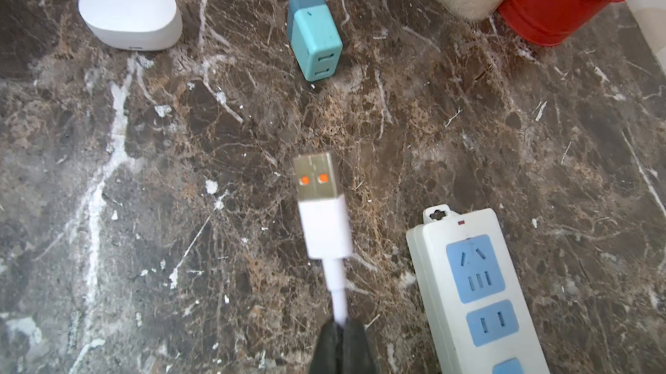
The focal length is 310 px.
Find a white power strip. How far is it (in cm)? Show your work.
Location: (486, 303)
Endpoints: (433, 339), (529, 313)
Apparent size = √((529 - 433)² + (339 - 313)²) = 99 px
True size ≈ 6.3 cm
Depth = focal length · true size / apparent size = 310 · 6.3 / 99 = 19.7 cm
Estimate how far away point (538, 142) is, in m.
0.28
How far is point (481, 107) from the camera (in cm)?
27.8
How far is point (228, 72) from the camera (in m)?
0.24
